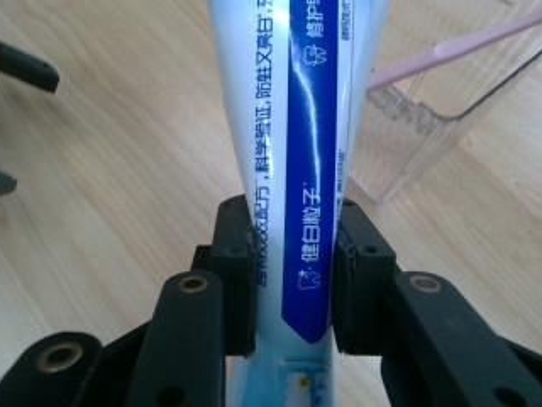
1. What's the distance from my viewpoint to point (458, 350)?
Estimated at 5.5 cm.
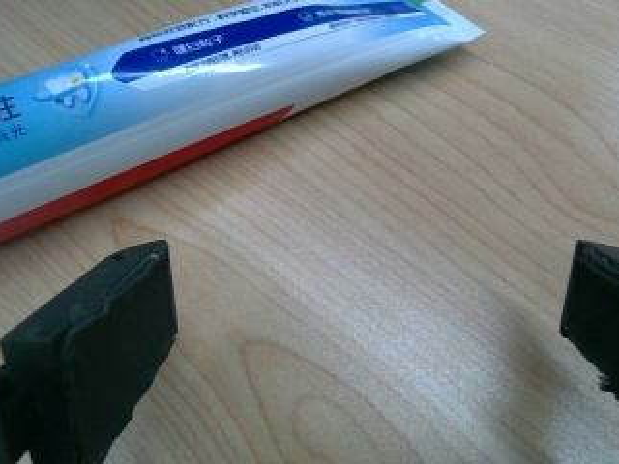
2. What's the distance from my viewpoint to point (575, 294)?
Estimated at 8.2 cm.
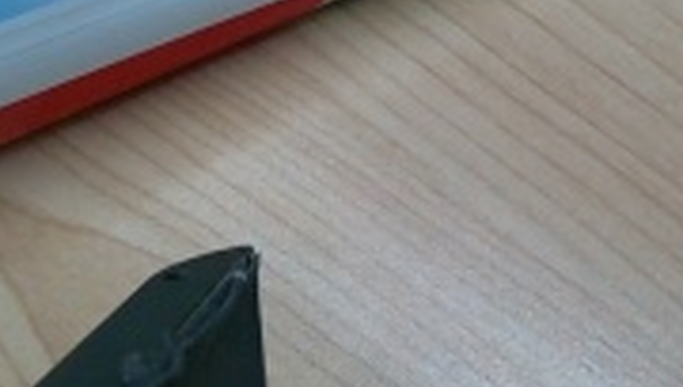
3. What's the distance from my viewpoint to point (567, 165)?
Estimated at 12.9 cm.
